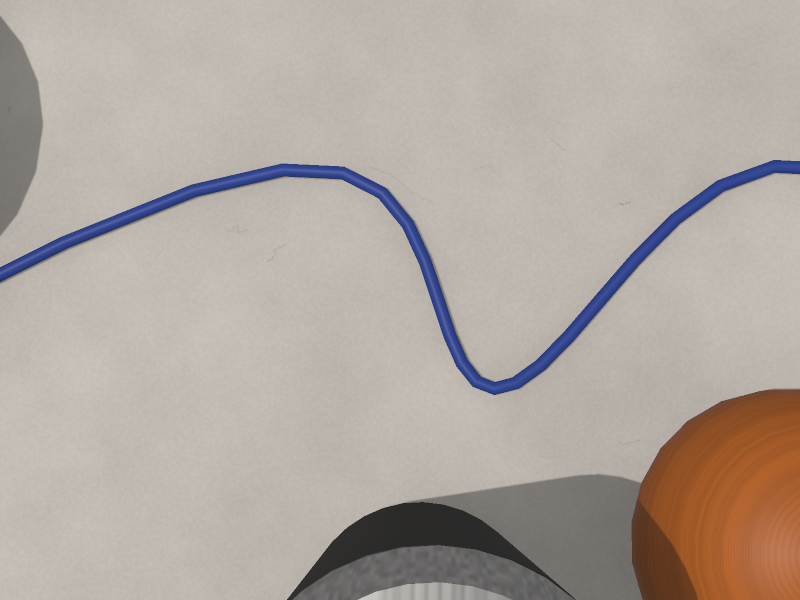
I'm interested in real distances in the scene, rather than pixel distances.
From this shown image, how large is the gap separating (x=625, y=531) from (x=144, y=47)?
6.41 inches

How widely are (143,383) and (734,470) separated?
5.34 inches

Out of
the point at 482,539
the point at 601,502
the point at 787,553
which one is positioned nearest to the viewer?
the point at 482,539

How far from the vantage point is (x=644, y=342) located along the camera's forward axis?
0.282 metres

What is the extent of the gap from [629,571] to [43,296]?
151 mm

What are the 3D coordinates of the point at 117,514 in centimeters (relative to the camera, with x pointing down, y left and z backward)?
(5.0, 6.5, -27.7)

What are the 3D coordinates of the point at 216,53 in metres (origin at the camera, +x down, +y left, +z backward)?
(-0.060, 0.045, -0.291)

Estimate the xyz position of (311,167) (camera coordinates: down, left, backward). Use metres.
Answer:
(-0.031, 0.021, -0.284)

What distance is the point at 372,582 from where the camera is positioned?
0.475 feet

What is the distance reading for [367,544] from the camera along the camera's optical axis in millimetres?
168

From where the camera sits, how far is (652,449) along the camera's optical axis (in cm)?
27.9

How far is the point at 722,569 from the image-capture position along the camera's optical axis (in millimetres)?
222

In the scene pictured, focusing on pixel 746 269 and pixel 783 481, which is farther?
pixel 746 269

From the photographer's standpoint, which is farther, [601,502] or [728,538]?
[601,502]

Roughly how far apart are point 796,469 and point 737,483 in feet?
0.036

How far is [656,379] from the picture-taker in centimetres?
28.1

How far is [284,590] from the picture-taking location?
0.902 feet

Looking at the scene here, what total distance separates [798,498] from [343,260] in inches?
4.62

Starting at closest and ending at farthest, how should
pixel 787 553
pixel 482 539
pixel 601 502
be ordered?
pixel 482 539 → pixel 787 553 → pixel 601 502

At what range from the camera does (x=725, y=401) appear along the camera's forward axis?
0.818 feet

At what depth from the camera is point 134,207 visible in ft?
0.932

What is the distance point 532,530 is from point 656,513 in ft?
0.148
